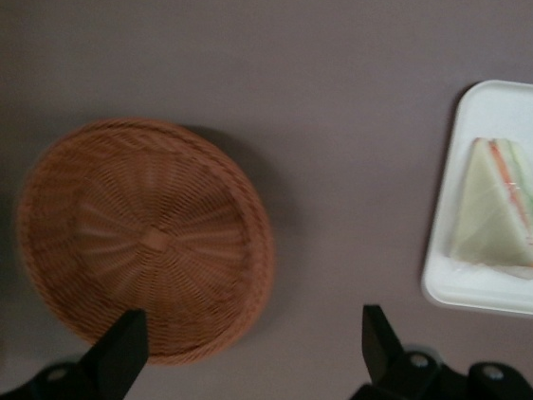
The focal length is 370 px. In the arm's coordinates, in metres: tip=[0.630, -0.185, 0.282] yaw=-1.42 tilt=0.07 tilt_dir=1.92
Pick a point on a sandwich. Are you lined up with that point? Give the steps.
Sandwich: at (502, 207)
Where the gripper would land: (310, 191)
Gap right in the image: about 0.212 m
Gap up in the image: about -0.014 m
Image right, in the arm's axes = (cos(yaw), sin(yaw)) = (cos(-1.42), sin(-1.42)) = (0.150, -0.989)
Image up, in the arm's axes = (-sin(yaw), cos(yaw)) = (0.989, 0.150)
Move = gap right * image right + gap up * image up = 0.212 * (0.150, -0.989) + (-0.014) * (0.989, 0.150) = (0.018, -0.212) m
Target = tip + move = (0.630, -0.185) + (0.018, -0.212) = (0.648, -0.397) m
Distance to move = sqrt(0.018^2 + (-0.212)^2) = 0.213 m
Lined up (within 0.02 m)? 0.213 >= 0.02, so no
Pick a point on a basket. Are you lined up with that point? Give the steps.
Basket: at (143, 235)
Where the gripper would land: (310, 191)
Gap right in the image: about -0.202 m
Gap up in the image: about -0.052 m
Image right, in the arm's axes = (cos(yaw), sin(yaw)) = (cos(-1.42), sin(-1.42)) = (0.150, -0.989)
Image up, in the arm's axes = (-sin(yaw), cos(yaw)) = (0.989, 0.150)
Move = gap right * image right + gap up * image up = -0.202 * (0.150, -0.989) + (-0.052) * (0.989, 0.150) = (-0.082, 0.192) m
Target = tip + move = (0.630, -0.185) + (-0.082, 0.192) = (0.548, 0.007) m
Distance to move = sqrt((-0.082)^2 + 0.192^2) = 0.209 m
Lined up (within 0.02 m)? 0.209 >= 0.02, so no
